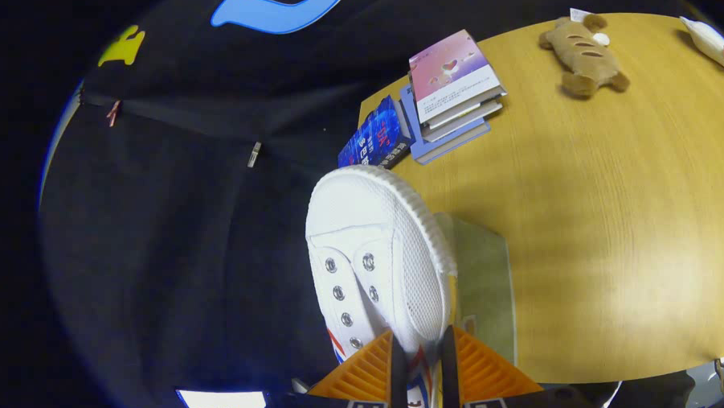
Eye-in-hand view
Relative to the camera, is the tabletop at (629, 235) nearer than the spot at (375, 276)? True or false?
false
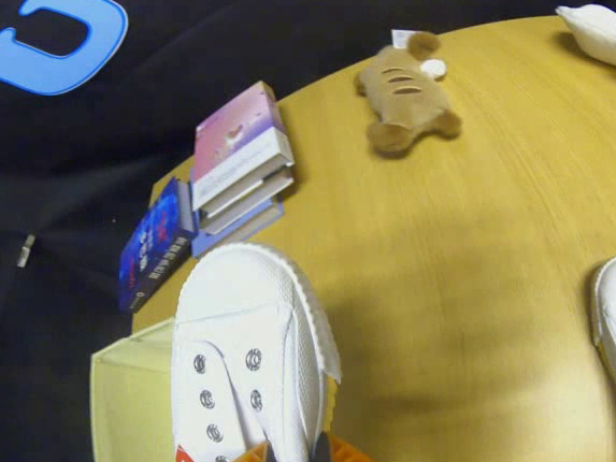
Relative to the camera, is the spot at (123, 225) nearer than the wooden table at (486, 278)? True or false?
false
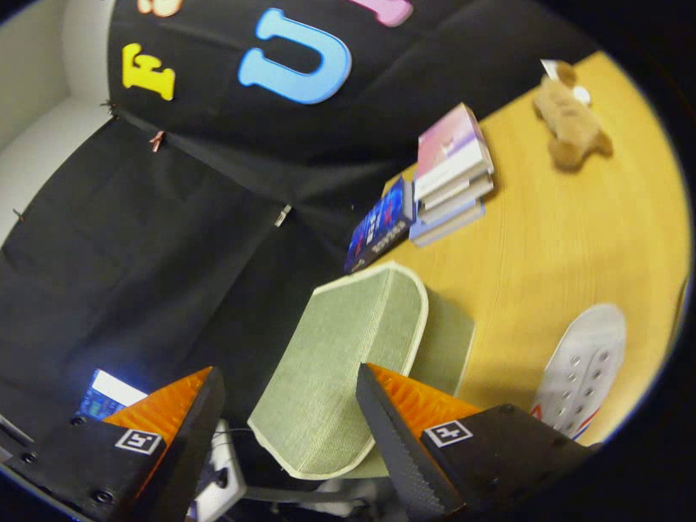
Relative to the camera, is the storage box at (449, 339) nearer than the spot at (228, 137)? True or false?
true
